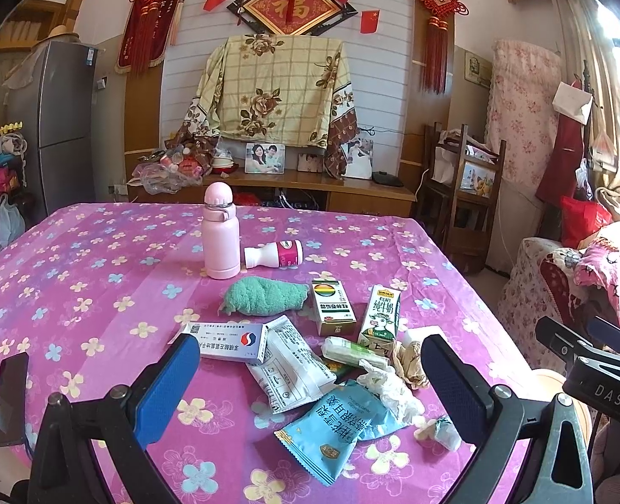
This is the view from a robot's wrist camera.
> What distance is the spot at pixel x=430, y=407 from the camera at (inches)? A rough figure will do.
10 in
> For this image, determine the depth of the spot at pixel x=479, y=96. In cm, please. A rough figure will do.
145 cm
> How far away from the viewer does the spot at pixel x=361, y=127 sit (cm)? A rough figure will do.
161 cm
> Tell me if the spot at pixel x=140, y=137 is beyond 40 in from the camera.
yep
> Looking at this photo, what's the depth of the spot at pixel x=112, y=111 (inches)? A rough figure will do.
54 in
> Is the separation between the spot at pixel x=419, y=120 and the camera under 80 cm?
nope
